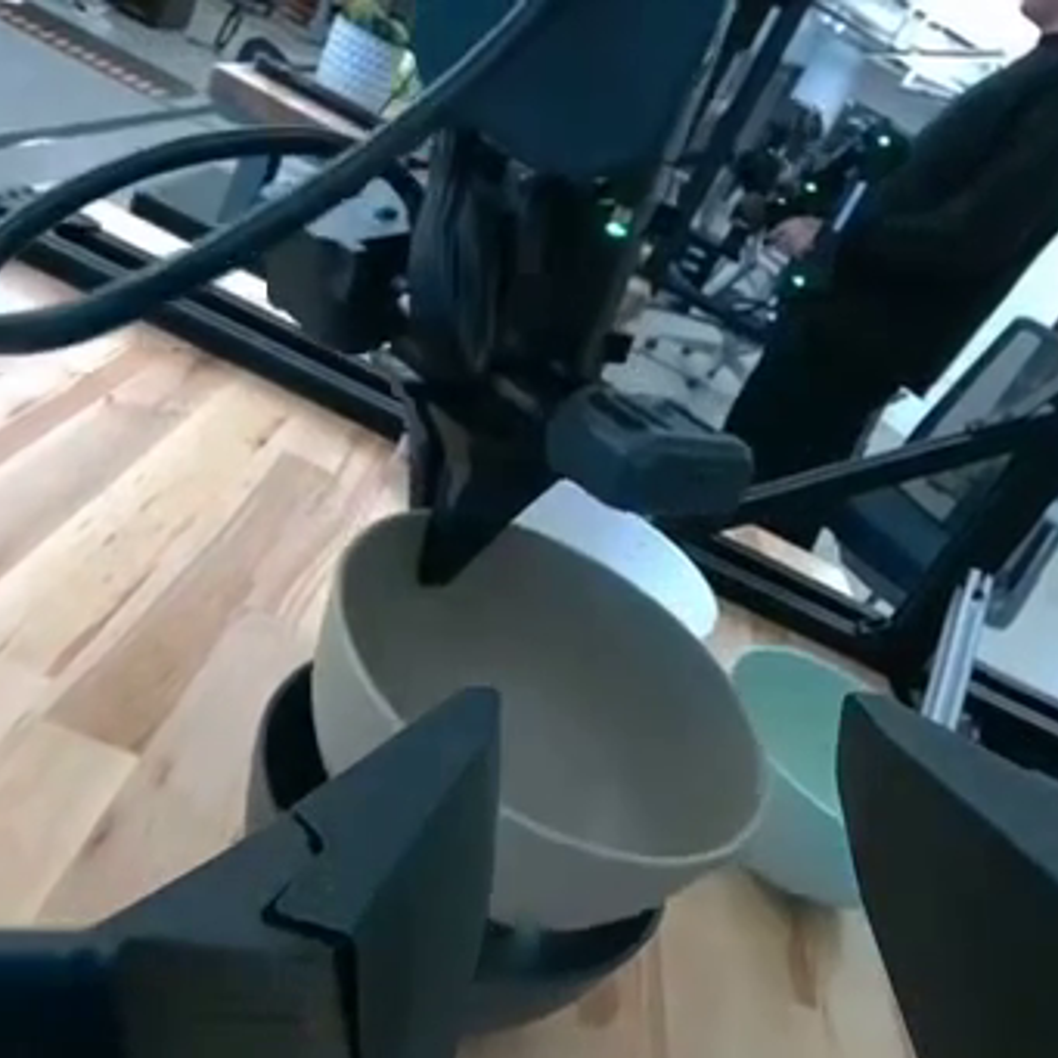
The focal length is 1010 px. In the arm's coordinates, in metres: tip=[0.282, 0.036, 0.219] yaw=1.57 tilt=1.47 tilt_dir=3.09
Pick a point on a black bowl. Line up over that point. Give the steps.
Black bowl: at (544, 966)
Going straight down, the gripper lands: below the image
Offset right in the image ~ 0.050 m
Offset up in the image ~ 0.112 m
Image right, in the arm's axes = (cos(yaw), sin(yaw)) = (cos(1.57), sin(1.57)) = (0.001, 1.000)
Image up, in the arm's axes = (-sin(yaw), cos(yaw)) = (-1.000, 0.001)
Move = offset right * image right + offset up * image up = 0.050 * (0.001, 1.000) + 0.112 * (-1.000, 0.001) = (-0.112, 0.050) m
Goal = tip + move = (0.282, 0.036) + (-0.112, 0.050) = (0.170, 0.086) m
Distance to move = sqrt((-0.112)**2 + 0.050**2) = 0.123 m
Lined up already (within 0.02 m)? 0.123 >= 0.02, so no
